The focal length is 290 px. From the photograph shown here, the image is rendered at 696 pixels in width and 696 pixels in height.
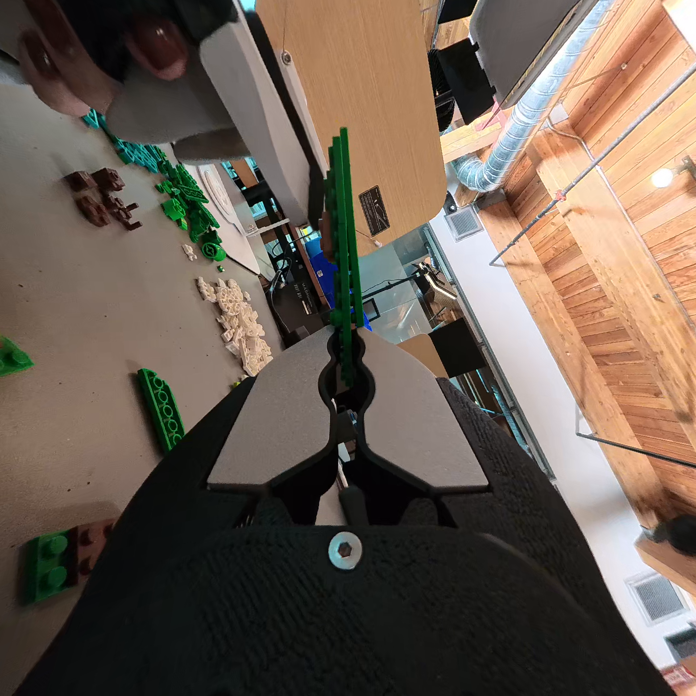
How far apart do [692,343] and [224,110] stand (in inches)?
145.04

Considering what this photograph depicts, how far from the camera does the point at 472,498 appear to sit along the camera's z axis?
62mm

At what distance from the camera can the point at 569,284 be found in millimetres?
3475

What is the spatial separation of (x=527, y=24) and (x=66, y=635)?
0.877m

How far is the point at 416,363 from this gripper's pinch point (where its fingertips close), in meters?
0.051

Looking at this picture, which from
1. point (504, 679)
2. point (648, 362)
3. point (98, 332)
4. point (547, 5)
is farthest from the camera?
point (648, 362)

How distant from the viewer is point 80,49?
10.1cm

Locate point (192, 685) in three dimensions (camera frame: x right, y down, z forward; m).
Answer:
(-0.020, 0.043, 0.037)

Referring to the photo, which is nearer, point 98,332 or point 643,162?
point 98,332

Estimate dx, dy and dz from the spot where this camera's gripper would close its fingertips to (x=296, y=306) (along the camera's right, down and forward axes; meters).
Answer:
(-0.107, -0.079, 0.462)

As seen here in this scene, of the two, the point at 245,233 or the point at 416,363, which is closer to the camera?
the point at 416,363

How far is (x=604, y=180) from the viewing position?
8.402 ft

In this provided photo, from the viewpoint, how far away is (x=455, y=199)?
13.080 ft

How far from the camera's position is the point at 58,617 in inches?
3.31

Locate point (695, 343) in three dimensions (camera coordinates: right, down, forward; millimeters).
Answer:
(2849, -34, 2397)

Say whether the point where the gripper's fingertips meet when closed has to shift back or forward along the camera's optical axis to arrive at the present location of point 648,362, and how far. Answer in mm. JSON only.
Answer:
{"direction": "forward", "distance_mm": 2374}

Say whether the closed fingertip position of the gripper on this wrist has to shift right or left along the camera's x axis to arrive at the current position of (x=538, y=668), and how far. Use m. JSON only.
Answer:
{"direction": "right", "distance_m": 0.026}

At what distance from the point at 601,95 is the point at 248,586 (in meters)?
3.726

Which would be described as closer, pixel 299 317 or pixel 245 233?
pixel 245 233

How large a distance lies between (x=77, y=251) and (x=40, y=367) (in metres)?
0.070

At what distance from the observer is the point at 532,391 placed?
3.706m

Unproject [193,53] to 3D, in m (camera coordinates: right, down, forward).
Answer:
(-0.048, -0.092, 0.091)

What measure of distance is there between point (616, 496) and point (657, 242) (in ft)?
9.637

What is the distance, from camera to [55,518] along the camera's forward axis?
0.093m

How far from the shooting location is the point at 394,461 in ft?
0.226

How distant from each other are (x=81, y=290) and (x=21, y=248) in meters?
0.025

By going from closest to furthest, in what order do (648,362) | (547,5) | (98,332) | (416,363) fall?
(416,363), (98,332), (547,5), (648,362)
